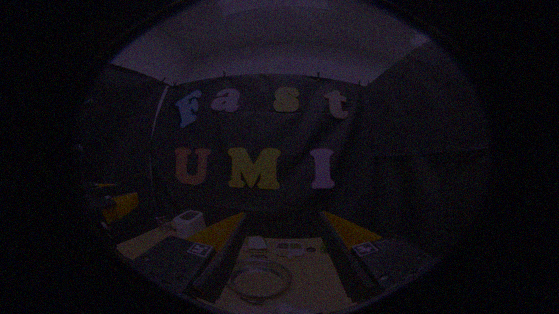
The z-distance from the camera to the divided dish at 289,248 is 0.639 meters.
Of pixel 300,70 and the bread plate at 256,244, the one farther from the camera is pixel 300,70.
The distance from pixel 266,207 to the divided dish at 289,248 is 0.367 meters.
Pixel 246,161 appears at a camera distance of 0.941 meters.
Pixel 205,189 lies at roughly 0.877 meters from the camera.
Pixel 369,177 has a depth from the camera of 0.907 meters.
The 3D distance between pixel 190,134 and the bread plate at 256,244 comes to 0.960 meters.
